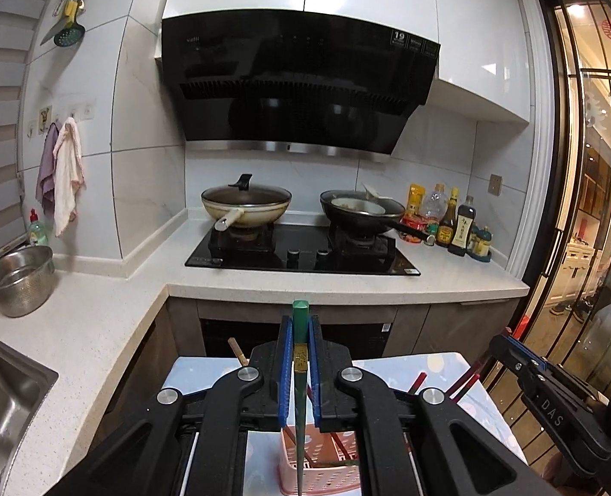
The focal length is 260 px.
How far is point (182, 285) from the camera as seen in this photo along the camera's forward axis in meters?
0.65

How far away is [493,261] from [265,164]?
45.52 inches

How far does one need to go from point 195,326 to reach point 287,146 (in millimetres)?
776

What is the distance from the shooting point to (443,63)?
0.64 metres

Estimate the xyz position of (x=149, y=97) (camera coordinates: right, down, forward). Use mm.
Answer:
(-492, -486, 634)

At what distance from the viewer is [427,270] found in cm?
86.9

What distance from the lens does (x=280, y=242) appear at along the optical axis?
38.23 inches

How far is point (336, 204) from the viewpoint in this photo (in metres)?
0.95

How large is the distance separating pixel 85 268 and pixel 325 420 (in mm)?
868

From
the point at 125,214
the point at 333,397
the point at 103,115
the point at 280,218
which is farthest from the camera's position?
the point at 280,218

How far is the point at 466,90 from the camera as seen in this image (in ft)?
2.22

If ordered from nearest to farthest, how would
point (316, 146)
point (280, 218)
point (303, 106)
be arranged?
point (303, 106), point (316, 146), point (280, 218)

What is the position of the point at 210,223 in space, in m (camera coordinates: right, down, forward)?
(-0.422, -0.112, 1.124)

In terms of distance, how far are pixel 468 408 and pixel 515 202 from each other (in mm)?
928

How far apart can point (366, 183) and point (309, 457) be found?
3.673 feet

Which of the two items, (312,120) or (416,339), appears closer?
(416,339)

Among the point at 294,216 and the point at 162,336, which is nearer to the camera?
the point at 162,336

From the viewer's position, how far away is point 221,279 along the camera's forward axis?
702mm

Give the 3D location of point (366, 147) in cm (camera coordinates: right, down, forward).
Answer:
(25.9, -42.9, 104.5)

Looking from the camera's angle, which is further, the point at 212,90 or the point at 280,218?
the point at 280,218

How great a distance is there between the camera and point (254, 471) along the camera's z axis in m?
0.28

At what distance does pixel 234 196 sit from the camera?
835 mm

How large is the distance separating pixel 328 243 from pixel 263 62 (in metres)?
0.69
